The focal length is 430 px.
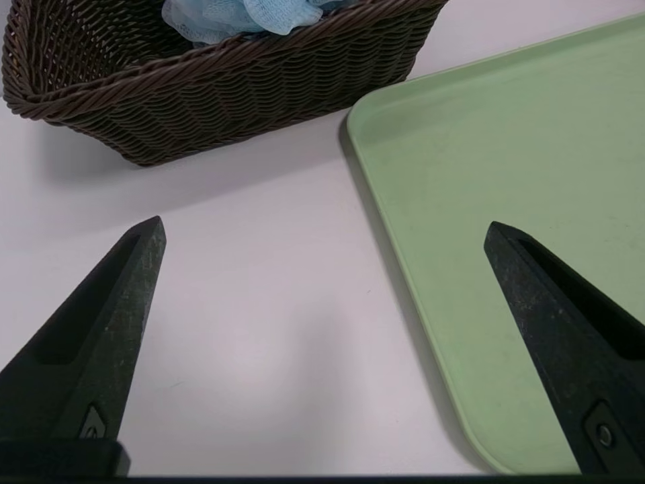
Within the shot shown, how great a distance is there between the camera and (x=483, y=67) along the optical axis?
1.098 feet

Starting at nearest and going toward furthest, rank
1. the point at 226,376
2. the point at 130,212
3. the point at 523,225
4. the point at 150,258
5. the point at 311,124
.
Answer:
the point at 150,258
the point at 226,376
the point at 523,225
the point at 130,212
the point at 311,124

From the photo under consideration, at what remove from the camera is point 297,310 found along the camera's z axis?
261 millimetres

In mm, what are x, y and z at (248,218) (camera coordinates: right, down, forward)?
(-52, -16, 301)

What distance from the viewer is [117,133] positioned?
0.288 metres

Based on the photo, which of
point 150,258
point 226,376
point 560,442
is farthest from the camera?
point 226,376

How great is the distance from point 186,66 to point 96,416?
21.2 centimetres

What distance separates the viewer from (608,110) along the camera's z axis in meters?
0.307

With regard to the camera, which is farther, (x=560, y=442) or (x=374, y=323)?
(x=374, y=323)

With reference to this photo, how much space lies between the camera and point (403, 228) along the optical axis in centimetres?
27.9

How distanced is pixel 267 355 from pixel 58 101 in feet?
0.618

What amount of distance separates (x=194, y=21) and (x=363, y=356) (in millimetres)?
218

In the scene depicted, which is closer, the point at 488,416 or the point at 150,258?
the point at 150,258

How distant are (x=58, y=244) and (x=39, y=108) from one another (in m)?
0.114

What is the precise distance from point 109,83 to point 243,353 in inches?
6.89

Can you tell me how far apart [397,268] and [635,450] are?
7.79 inches

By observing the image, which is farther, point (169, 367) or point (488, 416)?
point (169, 367)

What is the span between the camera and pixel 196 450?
0.740 feet

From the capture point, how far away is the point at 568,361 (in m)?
0.088

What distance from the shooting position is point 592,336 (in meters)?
0.081

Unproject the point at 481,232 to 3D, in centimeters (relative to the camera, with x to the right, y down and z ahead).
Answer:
(9.6, -0.6, 27.2)

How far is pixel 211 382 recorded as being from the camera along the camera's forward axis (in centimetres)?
24.3

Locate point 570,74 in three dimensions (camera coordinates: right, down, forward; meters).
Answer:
(0.181, -0.123, 0.330)
